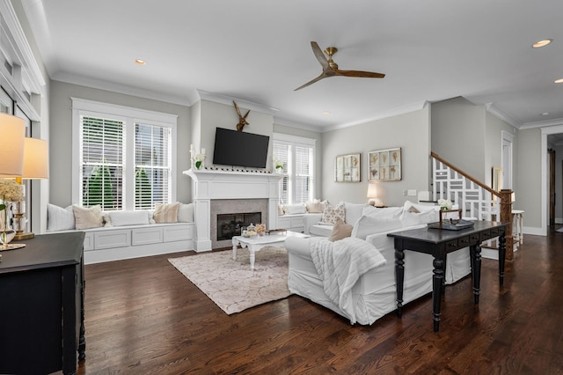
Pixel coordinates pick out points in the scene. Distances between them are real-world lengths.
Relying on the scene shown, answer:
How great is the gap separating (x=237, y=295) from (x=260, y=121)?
13.5 feet

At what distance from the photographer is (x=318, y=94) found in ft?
17.9

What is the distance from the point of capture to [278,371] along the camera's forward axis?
6.07 feet

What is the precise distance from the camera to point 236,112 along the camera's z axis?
5.86 meters

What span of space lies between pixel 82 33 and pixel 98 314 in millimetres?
3197

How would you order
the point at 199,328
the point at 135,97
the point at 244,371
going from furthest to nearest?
the point at 135,97, the point at 199,328, the point at 244,371

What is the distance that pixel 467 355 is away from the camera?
2023 millimetres

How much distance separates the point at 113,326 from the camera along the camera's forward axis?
2.46 metres

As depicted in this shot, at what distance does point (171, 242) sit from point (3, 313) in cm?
402

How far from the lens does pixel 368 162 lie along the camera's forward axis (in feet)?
22.5

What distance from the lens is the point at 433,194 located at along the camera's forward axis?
5.76 metres

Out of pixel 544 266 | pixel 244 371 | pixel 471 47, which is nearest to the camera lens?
pixel 244 371

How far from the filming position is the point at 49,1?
275 centimetres

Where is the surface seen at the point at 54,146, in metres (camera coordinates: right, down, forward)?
(-3.68, -0.67, 4.53)

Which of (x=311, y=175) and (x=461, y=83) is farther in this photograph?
(x=311, y=175)

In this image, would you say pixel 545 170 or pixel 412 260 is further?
pixel 545 170

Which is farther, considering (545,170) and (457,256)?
(545,170)

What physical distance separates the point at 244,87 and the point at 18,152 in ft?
13.6

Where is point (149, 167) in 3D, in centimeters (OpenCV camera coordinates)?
(-256, -38, 539)

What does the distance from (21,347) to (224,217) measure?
4447mm

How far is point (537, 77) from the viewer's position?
450 centimetres

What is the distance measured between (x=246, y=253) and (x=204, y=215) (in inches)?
45.1

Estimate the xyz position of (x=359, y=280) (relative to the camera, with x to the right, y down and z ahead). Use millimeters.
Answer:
(692, 824, 2473)
